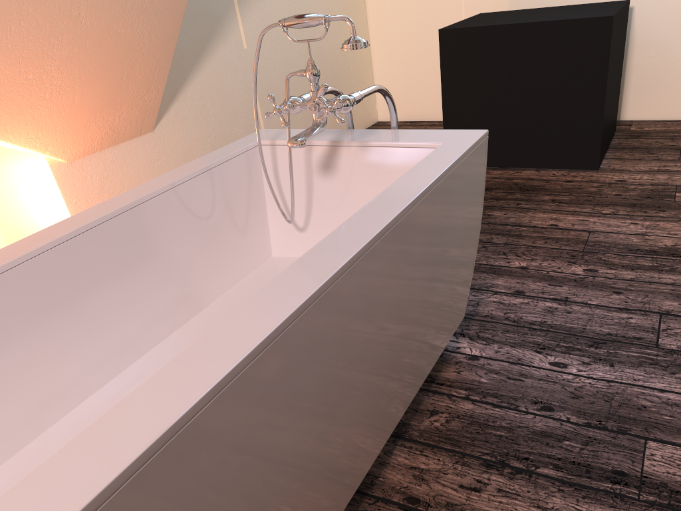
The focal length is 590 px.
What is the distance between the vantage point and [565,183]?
3099 mm

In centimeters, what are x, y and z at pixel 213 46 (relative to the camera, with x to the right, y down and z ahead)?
(-67, -122, 309)

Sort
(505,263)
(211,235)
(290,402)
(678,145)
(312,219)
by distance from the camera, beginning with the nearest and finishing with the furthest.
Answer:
(290,402) → (211,235) → (312,219) → (505,263) → (678,145)

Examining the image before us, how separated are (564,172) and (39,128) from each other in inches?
101

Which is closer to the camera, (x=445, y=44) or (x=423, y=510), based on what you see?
(x=423, y=510)

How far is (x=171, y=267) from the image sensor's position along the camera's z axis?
163cm

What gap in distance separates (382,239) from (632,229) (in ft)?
5.90

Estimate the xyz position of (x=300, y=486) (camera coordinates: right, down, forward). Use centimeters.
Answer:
(-7, 36, 104)

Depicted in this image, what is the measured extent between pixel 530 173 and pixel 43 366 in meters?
2.74

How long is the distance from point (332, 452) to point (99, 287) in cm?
71

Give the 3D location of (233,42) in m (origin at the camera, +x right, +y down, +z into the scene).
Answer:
(-0.59, -1.29, 3.22)

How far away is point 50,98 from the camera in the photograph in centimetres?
208

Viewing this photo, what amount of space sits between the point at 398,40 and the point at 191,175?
10.9 ft

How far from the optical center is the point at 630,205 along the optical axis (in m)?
2.74

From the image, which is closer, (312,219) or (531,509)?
(531,509)

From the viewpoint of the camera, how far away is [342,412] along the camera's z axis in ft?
3.69

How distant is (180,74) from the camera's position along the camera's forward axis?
2909 mm

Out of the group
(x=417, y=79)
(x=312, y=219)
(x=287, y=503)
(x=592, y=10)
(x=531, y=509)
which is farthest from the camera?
(x=417, y=79)

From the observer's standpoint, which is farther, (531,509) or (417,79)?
(417,79)

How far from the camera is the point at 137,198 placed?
1505mm

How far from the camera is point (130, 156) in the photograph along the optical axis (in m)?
2.69

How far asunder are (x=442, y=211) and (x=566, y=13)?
2.35 metres

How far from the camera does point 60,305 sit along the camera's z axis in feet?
4.39
